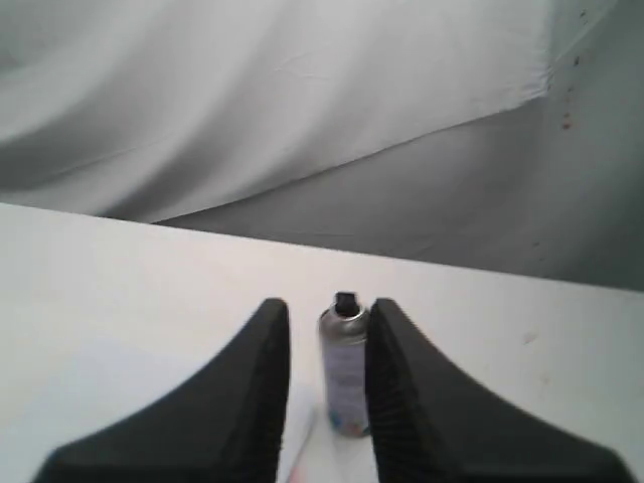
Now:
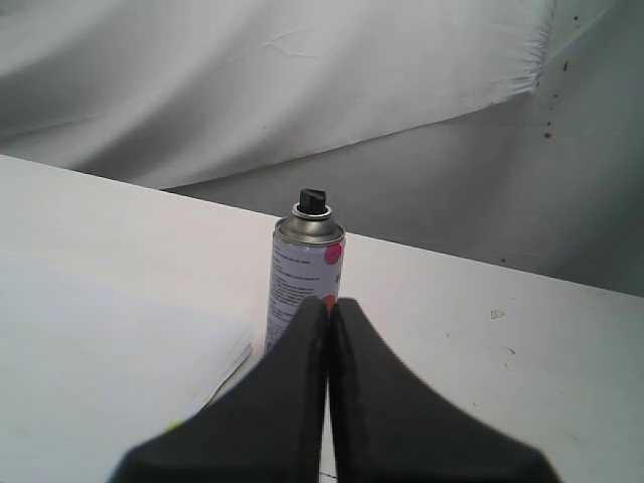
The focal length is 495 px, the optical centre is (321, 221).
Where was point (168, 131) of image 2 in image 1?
[195, 160]
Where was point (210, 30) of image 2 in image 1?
[221, 63]
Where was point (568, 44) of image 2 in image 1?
[577, 39]
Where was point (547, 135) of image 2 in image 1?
[566, 126]
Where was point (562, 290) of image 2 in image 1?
[587, 301]
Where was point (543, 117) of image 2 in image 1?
[559, 111]
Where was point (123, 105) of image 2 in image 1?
[149, 140]
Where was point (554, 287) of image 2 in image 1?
[579, 298]
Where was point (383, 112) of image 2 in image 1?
[399, 122]
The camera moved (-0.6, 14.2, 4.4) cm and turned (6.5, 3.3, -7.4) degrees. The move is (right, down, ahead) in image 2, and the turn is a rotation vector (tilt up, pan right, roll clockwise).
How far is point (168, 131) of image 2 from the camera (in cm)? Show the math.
Match in image 1: (195, 160)
Lens distortion: small
Without the rotation = (195, 160) rotated by (-6.5, -3.3, 7.4) degrees = (171, 198)
Disparity in y = 198 - 131 = 67 px
Pixels from centre = 198 - 221 = -23 px
Depth = (focal length * move down - pixels from centre * move ahead) / disparity = (495 * 14.2 - (-23) * 4.4) / 67 = (7029 - (-101.2)) / 67 = 7130.2 / 67 = 106.4 cm
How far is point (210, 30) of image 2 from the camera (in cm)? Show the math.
Match in image 1: (221, 63)
Lens distortion: small
Without the rotation = (221, 63) rotated by (-6.5, -3.3, 7.4) degrees = (212, 108)
Disparity in y = 108 - 30 = 78 px
Pixels from centre = 108 - 221 = -113 px
Depth = (focal length * move down - pixels from centre * move ahead) / disparity = (495 * 14.2 - (-113) * 4.4) / 78 = (7029 - (-497.2)) / 78 = 7526.2 / 78 = 96.5 cm
